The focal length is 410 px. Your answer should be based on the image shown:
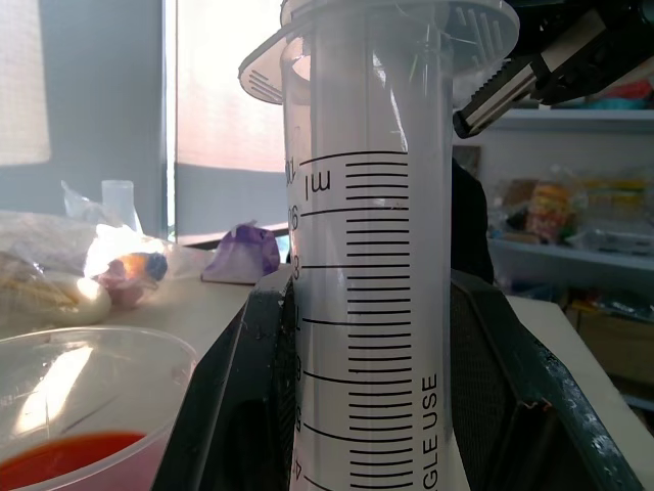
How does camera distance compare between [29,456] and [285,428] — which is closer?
[285,428]

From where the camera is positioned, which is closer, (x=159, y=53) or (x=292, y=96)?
(x=292, y=96)

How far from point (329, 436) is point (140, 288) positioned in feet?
1.49

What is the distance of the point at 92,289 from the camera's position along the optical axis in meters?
0.42

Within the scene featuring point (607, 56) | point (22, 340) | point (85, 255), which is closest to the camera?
point (607, 56)

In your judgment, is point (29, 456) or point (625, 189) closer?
point (29, 456)

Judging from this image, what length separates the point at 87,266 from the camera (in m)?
0.43

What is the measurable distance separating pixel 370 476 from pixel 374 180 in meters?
0.06

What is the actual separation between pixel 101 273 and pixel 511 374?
18.27 inches

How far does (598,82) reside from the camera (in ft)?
0.43

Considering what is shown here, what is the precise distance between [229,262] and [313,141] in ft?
1.76

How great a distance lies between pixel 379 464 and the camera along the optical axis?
0.08m

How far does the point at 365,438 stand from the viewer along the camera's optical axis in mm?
80

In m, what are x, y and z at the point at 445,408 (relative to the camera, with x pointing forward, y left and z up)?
(0.084, -0.025, -0.034)

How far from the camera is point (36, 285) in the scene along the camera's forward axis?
39.9 cm

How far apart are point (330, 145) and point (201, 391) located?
50mm

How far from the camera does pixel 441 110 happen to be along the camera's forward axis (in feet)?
0.27

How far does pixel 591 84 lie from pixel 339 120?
10.5 cm

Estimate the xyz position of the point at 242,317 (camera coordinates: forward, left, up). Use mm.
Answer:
(79, 16, -14)

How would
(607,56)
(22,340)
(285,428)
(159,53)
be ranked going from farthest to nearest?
(159,53), (22,340), (607,56), (285,428)

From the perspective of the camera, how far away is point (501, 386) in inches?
2.46

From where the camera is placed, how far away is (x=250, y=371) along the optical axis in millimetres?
65

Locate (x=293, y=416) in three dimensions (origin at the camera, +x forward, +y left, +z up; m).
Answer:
(0.086, 0.007, -0.037)
